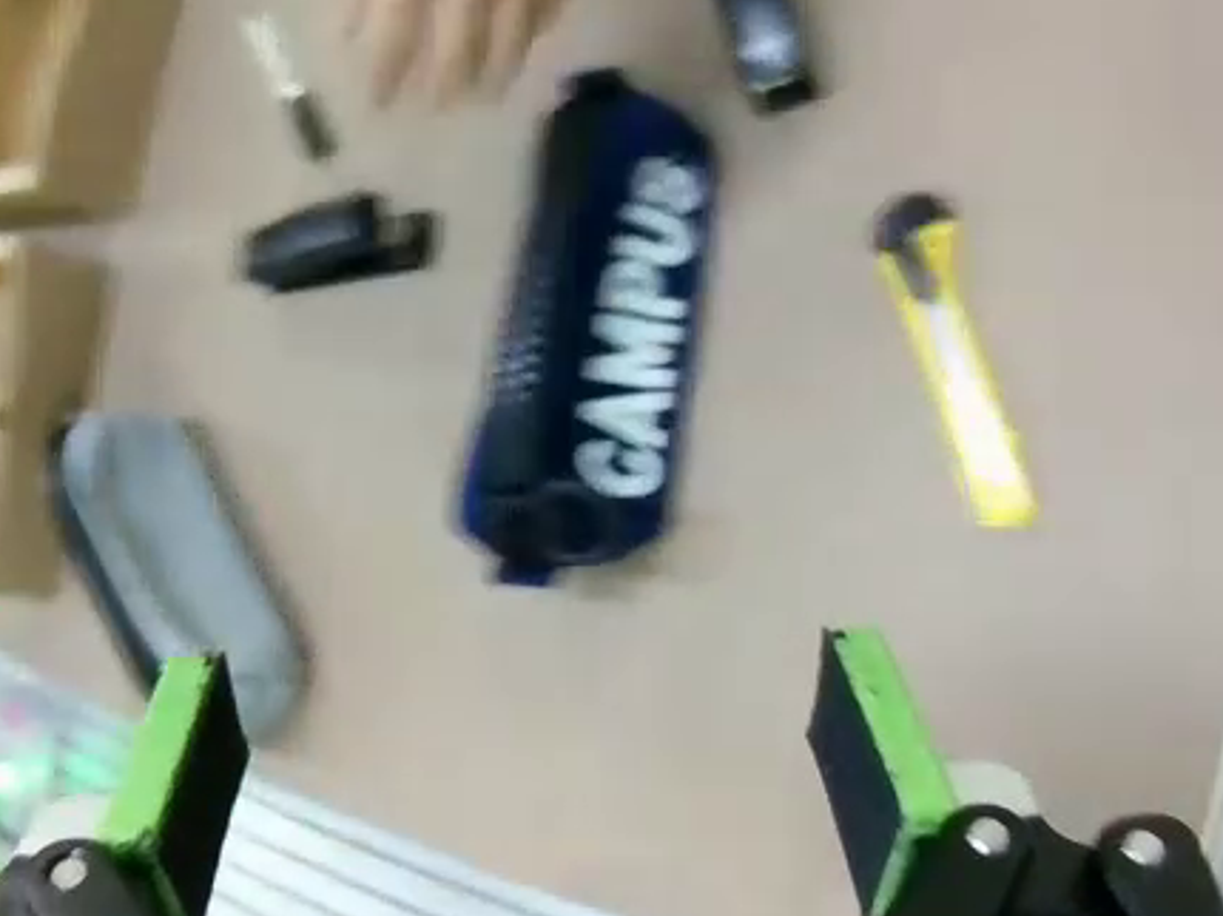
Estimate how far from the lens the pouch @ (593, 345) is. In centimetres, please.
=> 42.9
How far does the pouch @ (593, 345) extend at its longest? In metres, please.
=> 0.215
